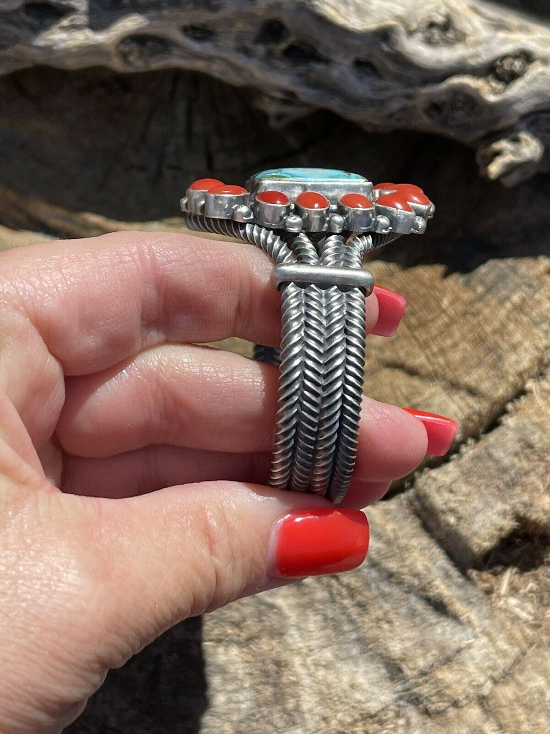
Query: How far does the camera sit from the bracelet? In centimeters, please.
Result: Approximately 16.0 cm
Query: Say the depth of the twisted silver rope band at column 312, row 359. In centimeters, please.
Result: Approximately 15.7 cm
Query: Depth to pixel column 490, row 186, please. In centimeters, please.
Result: Approximately 23.8 cm
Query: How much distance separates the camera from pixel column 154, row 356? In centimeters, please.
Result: Approximately 18.1 cm
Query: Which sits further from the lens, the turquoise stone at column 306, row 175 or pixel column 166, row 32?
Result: Pixel column 166, row 32
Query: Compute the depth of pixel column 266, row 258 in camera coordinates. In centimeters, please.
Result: Approximately 17.9 cm
